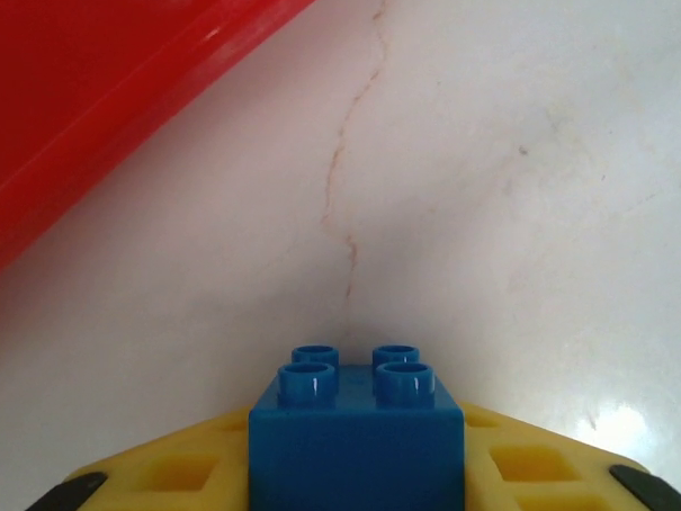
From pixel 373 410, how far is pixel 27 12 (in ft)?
0.361

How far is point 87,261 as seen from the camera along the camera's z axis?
99 millimetres

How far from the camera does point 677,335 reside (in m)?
0.095

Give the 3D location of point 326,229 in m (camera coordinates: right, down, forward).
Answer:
(-0.003, -0.006, 0.097)

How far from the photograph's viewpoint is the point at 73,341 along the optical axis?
99 mm

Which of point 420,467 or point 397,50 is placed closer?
point 420,467

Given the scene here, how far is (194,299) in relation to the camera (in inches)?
3.85

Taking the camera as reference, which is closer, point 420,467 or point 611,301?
point 420,467

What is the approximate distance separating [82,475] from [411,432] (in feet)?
0.158

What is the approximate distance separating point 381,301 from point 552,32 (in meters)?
0.070

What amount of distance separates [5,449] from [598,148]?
0.485 ft

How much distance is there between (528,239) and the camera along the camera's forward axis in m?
0.096

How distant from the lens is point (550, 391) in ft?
0.313

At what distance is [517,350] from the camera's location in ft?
0.314

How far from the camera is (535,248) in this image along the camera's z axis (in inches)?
3.77

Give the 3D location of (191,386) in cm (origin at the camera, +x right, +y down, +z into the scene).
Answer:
(-3.3, 2.9, 9.8)

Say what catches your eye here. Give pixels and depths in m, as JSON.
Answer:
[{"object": "red tray", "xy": [90, 80], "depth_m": 0.098}, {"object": "blue brick", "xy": [355, 441], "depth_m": 0.065}, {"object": "white table", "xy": [528, 193], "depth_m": 0.096}]
